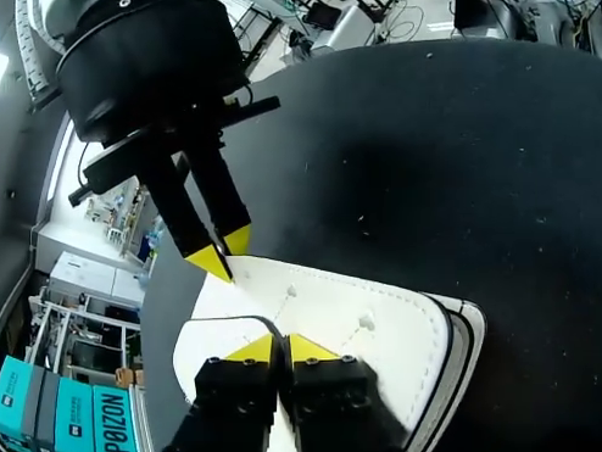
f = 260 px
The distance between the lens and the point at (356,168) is 0.16 metres.
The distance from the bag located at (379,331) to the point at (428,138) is 0.11 metres.
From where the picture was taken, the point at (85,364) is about 1.87 metres away.
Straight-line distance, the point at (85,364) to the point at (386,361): 3.44 metres.
